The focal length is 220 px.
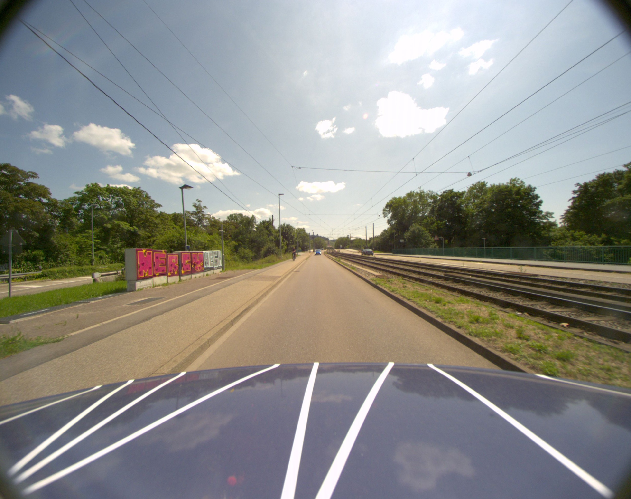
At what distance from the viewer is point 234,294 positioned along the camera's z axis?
783cm

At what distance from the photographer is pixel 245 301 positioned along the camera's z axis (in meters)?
6.80

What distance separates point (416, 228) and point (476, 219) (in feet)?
47.2

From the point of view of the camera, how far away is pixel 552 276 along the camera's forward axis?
11.4 metres

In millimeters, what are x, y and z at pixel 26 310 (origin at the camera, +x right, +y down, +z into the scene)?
(-7700, 1553, 5871)

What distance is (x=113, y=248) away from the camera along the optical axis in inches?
1309

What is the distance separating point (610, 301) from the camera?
5957 mm

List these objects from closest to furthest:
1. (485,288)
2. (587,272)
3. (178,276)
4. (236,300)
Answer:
1. (236,300)
2. (485,288)
3. (178,276)
4. (587,272)

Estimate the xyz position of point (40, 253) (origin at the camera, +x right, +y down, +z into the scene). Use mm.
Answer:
(-26023, 117, 20844)

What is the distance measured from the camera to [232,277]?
12.3 meters

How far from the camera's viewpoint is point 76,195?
30.6 metres

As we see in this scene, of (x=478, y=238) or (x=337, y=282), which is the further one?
(x=478, y=238)

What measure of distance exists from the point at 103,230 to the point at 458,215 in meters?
74.7

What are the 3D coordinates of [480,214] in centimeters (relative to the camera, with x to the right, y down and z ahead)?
(3681, -835, 4970)

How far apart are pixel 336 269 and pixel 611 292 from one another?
12.9 meters

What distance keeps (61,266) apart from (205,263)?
2348 centimetres

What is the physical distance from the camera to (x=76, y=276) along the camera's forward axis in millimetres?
23576

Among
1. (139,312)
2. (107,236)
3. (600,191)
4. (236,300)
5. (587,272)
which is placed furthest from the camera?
(600,191)

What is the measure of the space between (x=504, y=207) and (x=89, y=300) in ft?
192

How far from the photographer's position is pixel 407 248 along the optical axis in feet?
176

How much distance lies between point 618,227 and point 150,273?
63.1m

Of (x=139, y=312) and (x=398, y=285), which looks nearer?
(x=139, y=312)

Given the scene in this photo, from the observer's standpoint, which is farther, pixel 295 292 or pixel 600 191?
pixel 600 191
